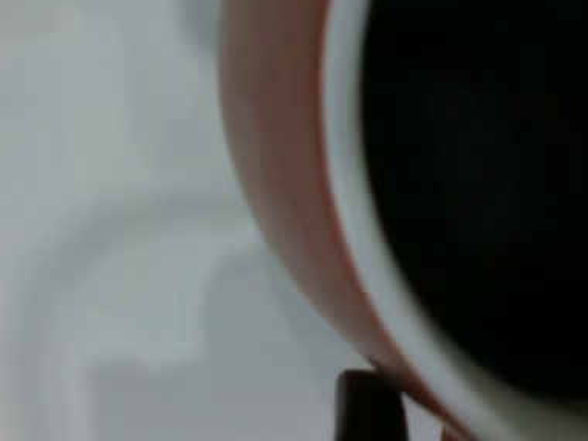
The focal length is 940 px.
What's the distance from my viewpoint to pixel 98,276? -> 18.3 cm
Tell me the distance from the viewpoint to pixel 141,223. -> 18.2 cm
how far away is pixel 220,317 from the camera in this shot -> 18.8 cm
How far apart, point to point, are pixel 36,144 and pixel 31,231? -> 1.7 cm
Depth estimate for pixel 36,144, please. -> 17.7 cm
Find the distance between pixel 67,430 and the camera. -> 18.7 cm
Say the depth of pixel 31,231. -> 17.9 cm
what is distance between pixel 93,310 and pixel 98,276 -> 0.7 cm
